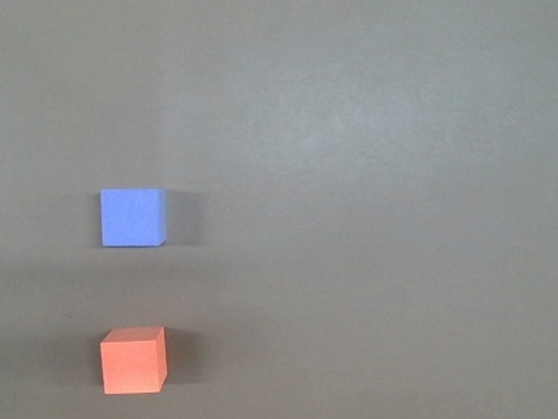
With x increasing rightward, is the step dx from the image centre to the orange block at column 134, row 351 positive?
no
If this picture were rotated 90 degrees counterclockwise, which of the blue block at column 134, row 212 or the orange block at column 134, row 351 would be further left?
the blue block
